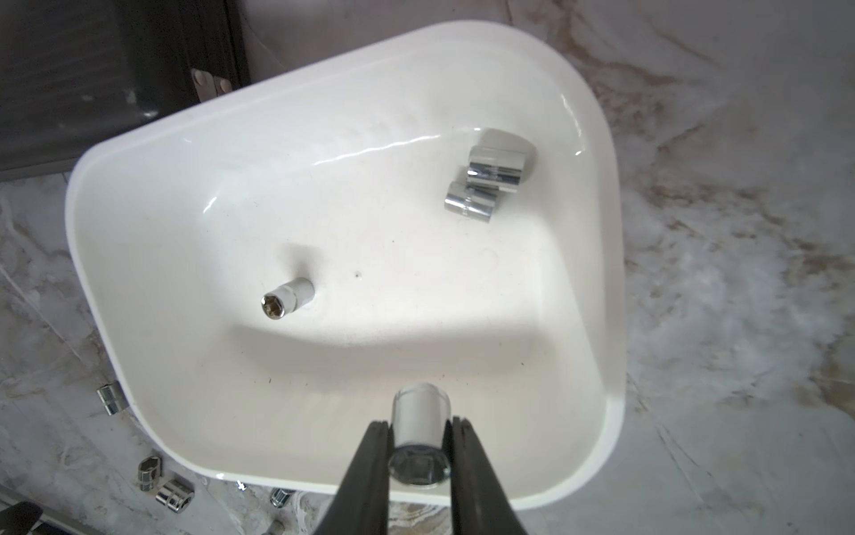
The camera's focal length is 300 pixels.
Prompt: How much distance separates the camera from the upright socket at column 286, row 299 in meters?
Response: 0.170

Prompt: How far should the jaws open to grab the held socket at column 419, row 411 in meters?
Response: 0.014

